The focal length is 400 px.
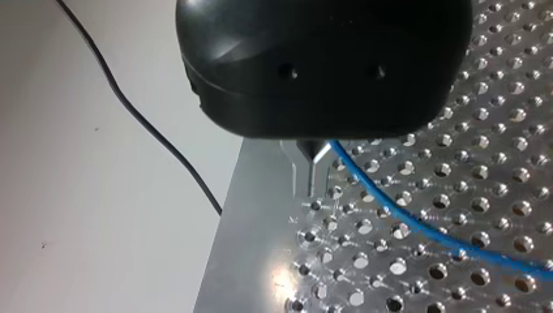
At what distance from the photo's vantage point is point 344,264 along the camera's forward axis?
22.5 cm

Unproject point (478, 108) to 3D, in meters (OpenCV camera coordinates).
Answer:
(0.122, -0.037, 0.246)

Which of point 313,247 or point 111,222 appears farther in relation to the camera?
point 111,222

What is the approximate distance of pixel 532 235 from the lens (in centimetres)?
20.6

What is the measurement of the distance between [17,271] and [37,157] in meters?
0.370

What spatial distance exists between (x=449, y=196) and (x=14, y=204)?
1.308 metres

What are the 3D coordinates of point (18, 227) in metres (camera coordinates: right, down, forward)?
(-0.750, 0.168, 1.137)

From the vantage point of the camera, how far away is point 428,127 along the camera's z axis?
0.249 metres

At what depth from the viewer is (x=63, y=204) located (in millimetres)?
1133

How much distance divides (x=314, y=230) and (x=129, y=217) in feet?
2.996

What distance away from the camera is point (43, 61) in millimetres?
1488

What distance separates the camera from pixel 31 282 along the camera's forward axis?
1042mm

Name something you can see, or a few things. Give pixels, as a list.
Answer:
- blue cable (406, 215)

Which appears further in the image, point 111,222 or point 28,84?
point 28,84

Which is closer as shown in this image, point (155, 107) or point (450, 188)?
point (450, 188)

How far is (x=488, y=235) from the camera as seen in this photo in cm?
21.2

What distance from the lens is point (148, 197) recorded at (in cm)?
105.7

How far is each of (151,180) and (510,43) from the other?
0.967 meters
